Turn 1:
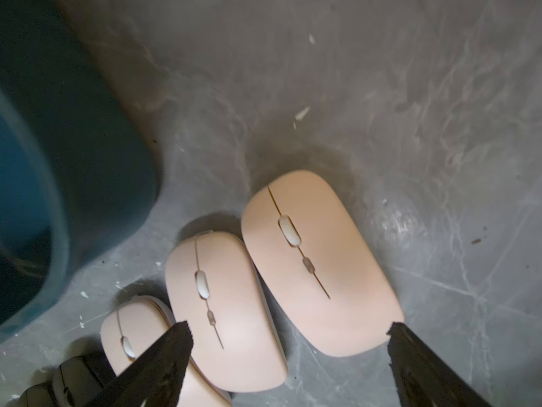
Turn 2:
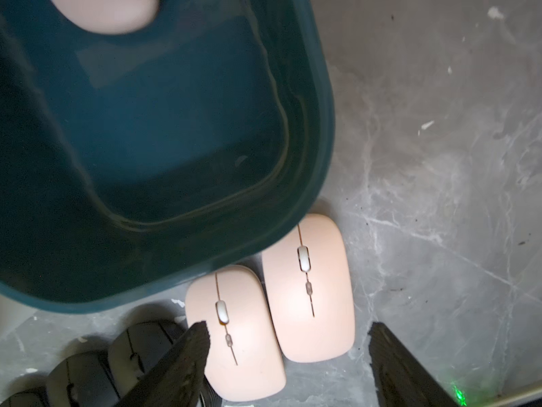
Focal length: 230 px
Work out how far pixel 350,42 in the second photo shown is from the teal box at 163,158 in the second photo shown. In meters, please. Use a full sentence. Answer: distance from pixel 350,42 in the second photo shown to the teal box at 163,158 in the second photo shown is roughly 0.136 m
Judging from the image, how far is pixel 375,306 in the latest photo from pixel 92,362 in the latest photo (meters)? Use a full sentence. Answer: In the real scene, pixel 375,306 in the latest photo and pixel 92,362 in the latest photo are separated by 0.220 m, point to point.
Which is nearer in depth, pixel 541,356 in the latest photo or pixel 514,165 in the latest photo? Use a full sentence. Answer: Of pixel 541,356 in the latest photo and pixel 514,165 in the latest photo, the one in front from the camera's view is pixel 514,165 in the latest photo.
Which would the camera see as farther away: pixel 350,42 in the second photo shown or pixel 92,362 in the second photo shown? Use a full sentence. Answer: Of pixel 350,42 in the second photo shown and pixel 92,362 in the second photo shown, the more distant from the viewpoint is pixel 92,362 in the second photo shown.
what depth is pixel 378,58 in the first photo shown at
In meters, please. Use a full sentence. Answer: From where the picture was taken, pixel 378,58 in the first photo shown is about 0.109 m away.
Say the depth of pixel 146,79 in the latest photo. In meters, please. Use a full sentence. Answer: The depth of pixel 146,79 in the latest photo is 0.141 m.
